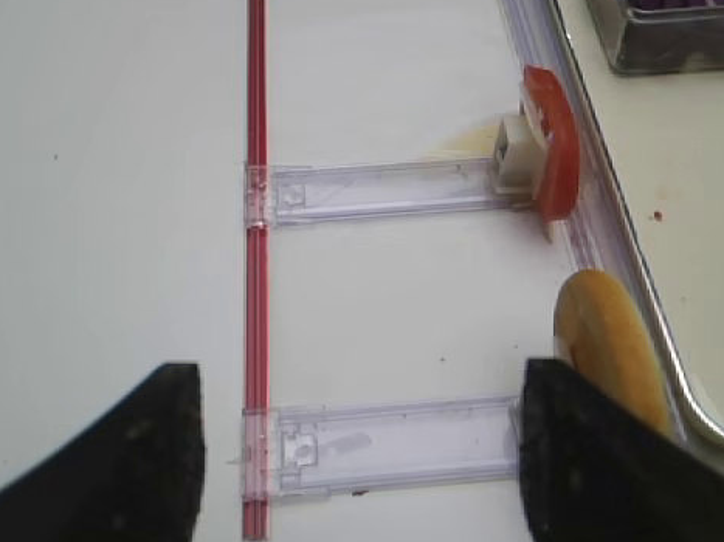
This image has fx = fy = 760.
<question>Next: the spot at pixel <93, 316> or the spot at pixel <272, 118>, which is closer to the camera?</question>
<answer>the spot at pixel <93, 316></answer>
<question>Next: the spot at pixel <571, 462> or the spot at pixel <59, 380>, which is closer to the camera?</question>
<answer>the spot at pixel <571, 462></answer>
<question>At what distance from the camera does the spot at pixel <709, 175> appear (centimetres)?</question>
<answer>approximately 41.0 cm</answer>
